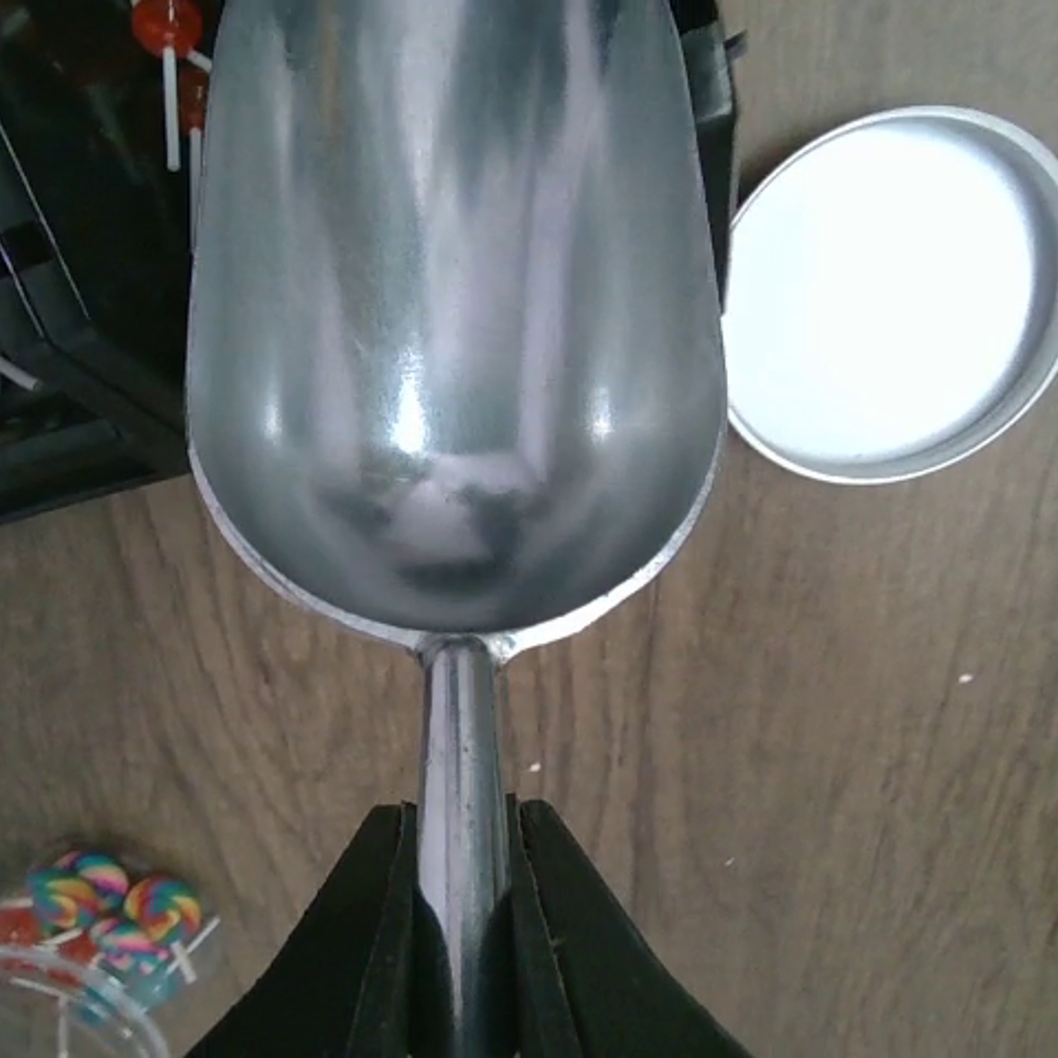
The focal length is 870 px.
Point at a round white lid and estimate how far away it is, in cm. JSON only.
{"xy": [902, 287], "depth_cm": 20.7}
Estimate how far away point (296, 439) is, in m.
0.096
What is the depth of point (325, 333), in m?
0.098
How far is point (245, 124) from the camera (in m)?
0.100
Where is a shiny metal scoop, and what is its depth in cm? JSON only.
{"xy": [450, 331], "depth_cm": 9.8}
